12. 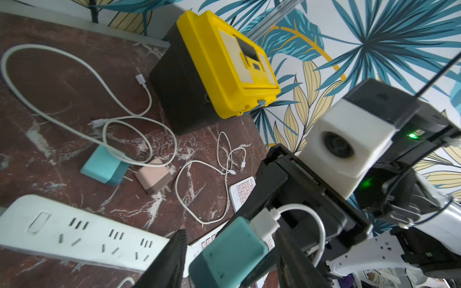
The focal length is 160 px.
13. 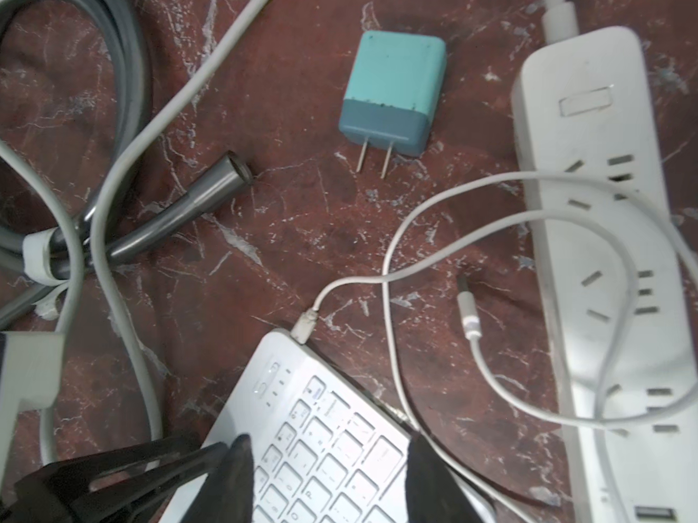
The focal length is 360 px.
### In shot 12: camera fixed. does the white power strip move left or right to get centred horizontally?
right

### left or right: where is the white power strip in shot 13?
right

